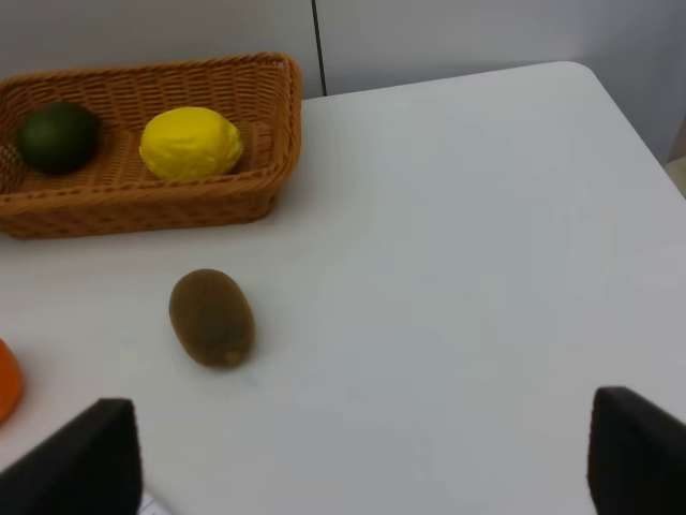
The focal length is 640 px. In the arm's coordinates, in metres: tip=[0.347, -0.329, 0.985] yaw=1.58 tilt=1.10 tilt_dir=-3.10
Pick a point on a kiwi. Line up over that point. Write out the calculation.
Kiwi: at (211, 318)
Going straight down, the gripper lands: below the picture
Error right in the picture ≈ -0.107 m
Error up in the picture ≈ 0.197 m
Picture right, in the arm's axes = (cos(yaw), sin(yaw)) = (cos(1.58), sin(1.58)) = (-0.009, 1.000)
Picture up, in the arm's axes = (-sin(yaw), cos(yaw)) = (-1.000, -0.009)
Move = error right · picture right + error up · picture up = -0.107 · (-0.009, 1.000) + 0.197 · (-1.000, -0.009) = (-0.196, -0.109) m
Target = tip + move = (0.347, -0.329) + (-0.196, -0.109) = (0.151, -0.438) m
Length of the move = √((-0.196)² + (-0.109)²) = 0.224 m
Lined up already (within 0.02 m)? 0.224 ≥ 0.02, so no
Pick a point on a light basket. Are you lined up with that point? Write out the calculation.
Light basket: at (162, 203)
Going straight down, the gripper lands: below the picture
Error right in the picture ≈ -0.159 m
Error up in the picture ≈ 0.307 m
Picture right, in the arm's axes = (cos(yaw), sin(yaw)) = (cos(1.58), sin(1.58)) = (-0.009, 1.000)
Picture up, in the arm's axes = (-sin(yaw), cos(yaw)) = (-1.000, -0.009)
Move = error right · picture right + error up · picture up = -0.159 · (-0.009, 1.000) + 0.307 · (-1.000, -0.009) = (-0.306, -0.162) m
Target = tip + move = (0.347, -0.329) + (-0.306, -0.162) = (0.041, -0.491) m
Length of the move = √((-0.306)² + (-0.162)²) = 0.346 m
Lined up (within 0.02 m)? 0.346 ≥ 0.02, so no
